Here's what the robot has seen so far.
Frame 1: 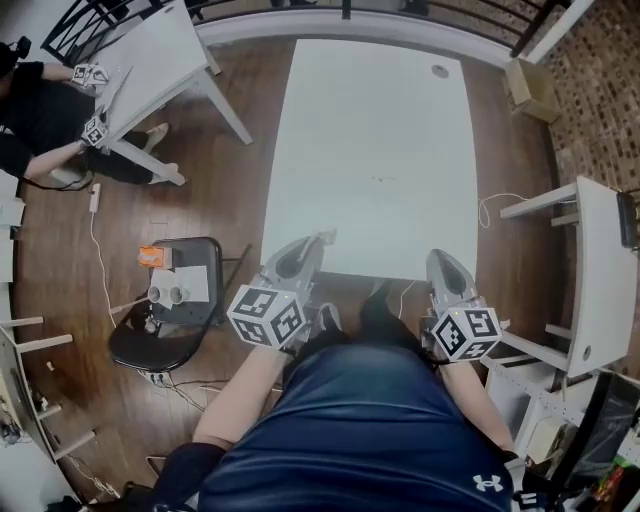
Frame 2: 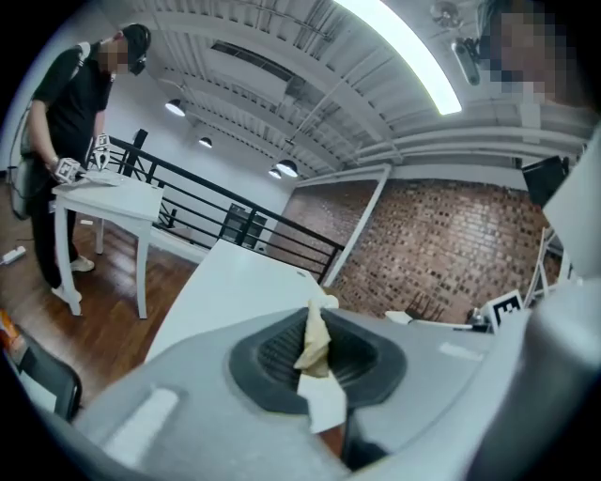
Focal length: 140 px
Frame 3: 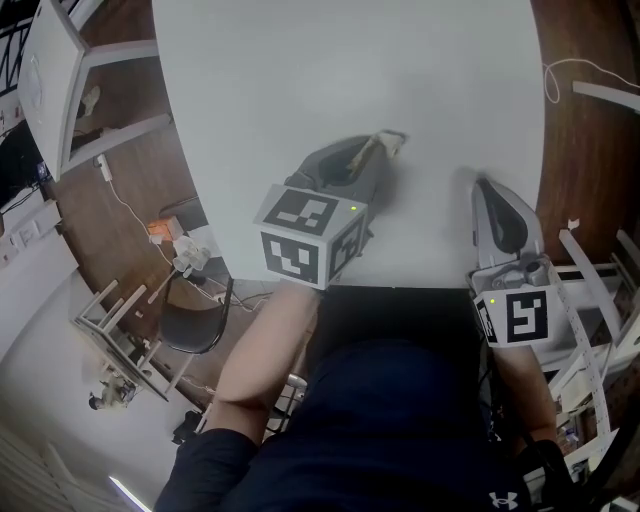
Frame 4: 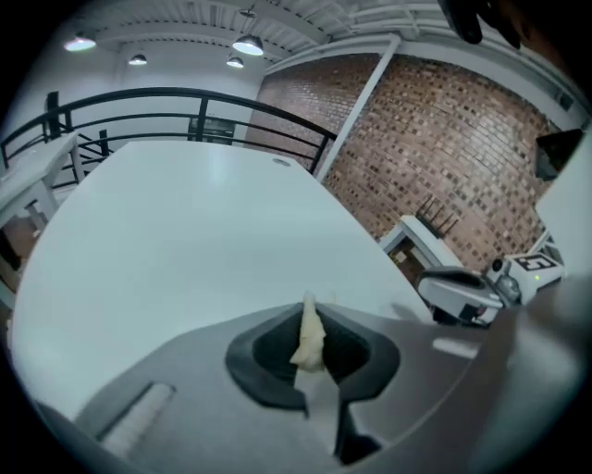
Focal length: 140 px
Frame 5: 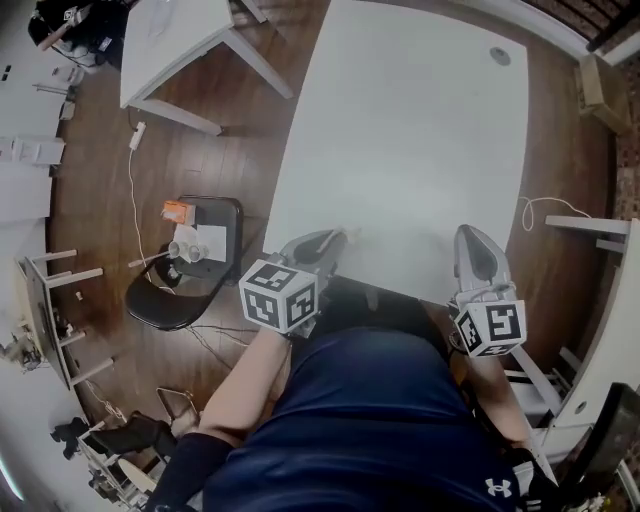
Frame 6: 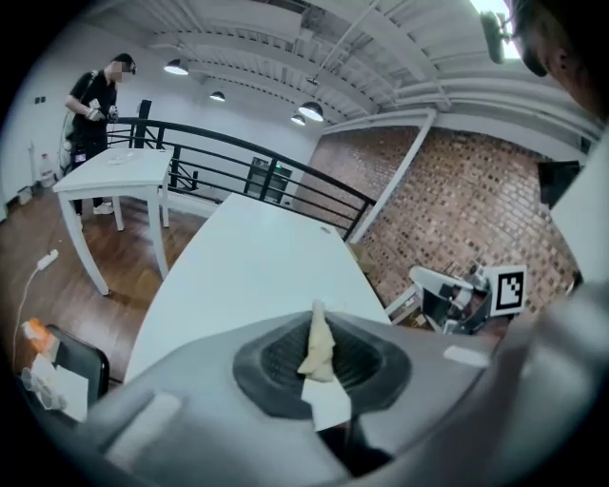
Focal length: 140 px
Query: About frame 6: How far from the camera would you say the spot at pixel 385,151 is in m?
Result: 2.05 m
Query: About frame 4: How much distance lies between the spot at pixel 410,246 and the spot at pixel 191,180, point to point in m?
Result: 1.52 m
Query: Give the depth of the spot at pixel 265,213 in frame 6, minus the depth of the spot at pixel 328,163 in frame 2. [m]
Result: -2.74 m
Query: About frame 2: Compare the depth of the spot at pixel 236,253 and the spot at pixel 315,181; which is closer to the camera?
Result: the spot at pixel 236,253
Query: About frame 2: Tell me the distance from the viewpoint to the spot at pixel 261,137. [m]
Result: 4.04 m
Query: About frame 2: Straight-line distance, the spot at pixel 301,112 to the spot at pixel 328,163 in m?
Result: 1.58 m
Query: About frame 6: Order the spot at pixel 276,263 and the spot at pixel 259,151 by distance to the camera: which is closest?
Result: the spot at pixel 276,263
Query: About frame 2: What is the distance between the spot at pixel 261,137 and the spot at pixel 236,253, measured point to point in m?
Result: 4.99 m
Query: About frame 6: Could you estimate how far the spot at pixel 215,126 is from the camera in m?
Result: 3.80 m
